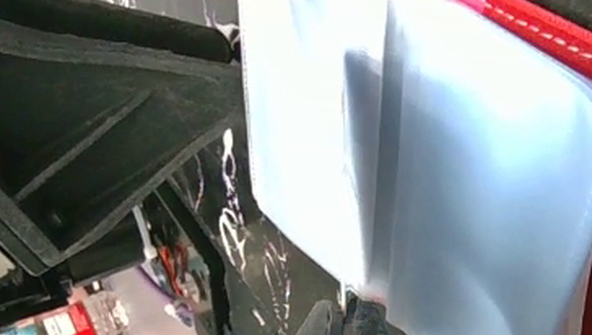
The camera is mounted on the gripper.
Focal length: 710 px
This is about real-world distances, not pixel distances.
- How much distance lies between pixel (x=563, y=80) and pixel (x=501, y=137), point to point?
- 2.0 cm
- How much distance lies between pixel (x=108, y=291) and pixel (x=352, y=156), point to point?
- 67.6 cm
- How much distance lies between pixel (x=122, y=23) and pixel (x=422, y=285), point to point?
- 12.9 cm
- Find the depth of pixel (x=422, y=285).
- 17.4 cm
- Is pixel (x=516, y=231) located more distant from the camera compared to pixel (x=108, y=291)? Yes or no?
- no
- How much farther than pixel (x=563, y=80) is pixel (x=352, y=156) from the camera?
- 6.8 cm
